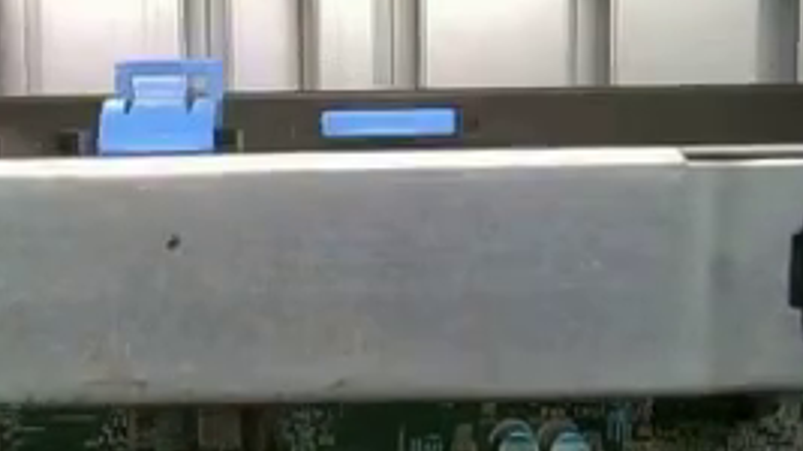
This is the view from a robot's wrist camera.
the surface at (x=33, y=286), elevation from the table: 166 millimetres.
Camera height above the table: 246 millimetres.
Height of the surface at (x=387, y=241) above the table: 167 millimetres.
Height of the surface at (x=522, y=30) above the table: 0 millimetres.
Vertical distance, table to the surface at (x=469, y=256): 167 millimetres.
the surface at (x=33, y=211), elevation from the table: 166 millimetres.
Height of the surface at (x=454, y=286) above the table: 167 millimetres.
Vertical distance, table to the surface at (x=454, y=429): 17 millimetres.
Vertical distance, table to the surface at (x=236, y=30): 0 millimetres.
